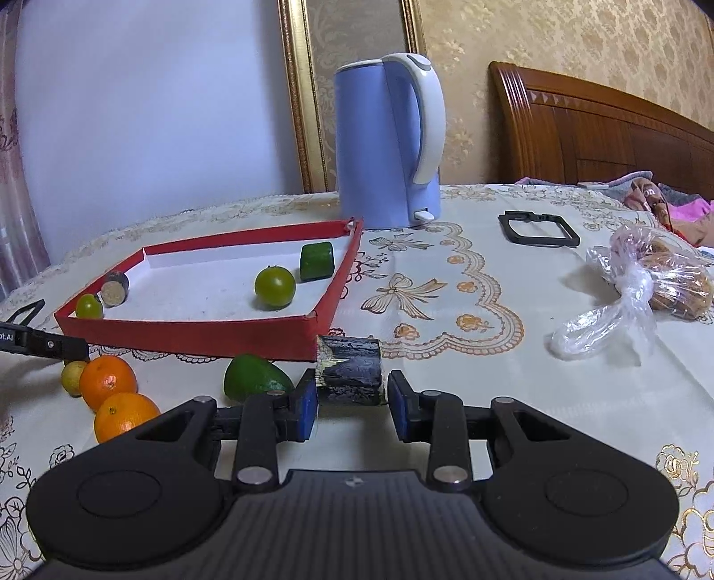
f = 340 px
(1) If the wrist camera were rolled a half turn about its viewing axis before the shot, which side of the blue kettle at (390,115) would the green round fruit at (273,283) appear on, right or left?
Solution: right
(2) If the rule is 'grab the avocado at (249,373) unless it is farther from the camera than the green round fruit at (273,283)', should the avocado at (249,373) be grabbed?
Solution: yes
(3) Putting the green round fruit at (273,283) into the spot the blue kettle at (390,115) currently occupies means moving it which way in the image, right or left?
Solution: right
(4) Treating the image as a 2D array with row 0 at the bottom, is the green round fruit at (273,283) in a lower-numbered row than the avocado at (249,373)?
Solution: no
